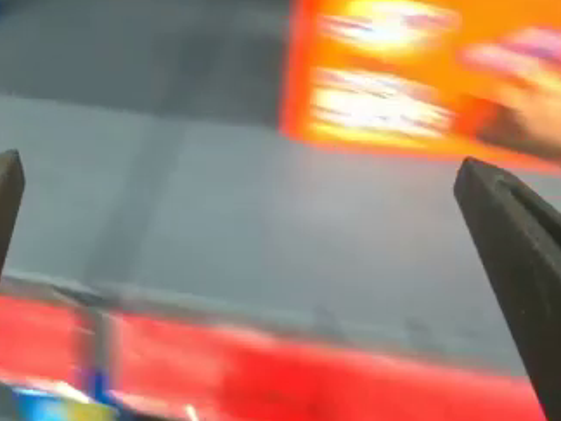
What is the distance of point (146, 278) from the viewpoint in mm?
241

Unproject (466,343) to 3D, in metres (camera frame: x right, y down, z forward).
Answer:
(0.072, 0.052, 0.238)

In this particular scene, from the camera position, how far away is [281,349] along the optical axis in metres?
0.236

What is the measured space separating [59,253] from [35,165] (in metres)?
0.063

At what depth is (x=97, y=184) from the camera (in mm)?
277

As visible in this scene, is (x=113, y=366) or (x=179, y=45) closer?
(x=113, y=366)

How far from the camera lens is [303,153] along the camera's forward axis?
309 millimetres

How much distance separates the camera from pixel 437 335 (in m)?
0.239

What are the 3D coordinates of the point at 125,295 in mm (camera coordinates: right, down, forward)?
(-64, 35, 235)

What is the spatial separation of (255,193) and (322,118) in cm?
5.8

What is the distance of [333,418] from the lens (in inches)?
9.66

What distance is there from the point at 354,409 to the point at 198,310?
75 millimetres

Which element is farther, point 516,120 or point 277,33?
point 277,33

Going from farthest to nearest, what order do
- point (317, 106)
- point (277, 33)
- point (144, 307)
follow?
point (277, 33), point (317, 106), point (144, 307)

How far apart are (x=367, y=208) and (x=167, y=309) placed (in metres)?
0.110

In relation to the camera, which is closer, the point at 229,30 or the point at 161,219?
the point at 161,219

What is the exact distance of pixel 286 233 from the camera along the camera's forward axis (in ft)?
0.880

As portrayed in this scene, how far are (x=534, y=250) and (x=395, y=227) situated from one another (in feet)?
0.584

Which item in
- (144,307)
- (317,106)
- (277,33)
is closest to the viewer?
(144,307)

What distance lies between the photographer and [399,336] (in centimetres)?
23.7

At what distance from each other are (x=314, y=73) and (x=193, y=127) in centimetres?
7.4

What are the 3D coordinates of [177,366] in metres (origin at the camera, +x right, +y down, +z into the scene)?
(-0.043, 0.066, 0.242)

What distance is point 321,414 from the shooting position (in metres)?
0.245
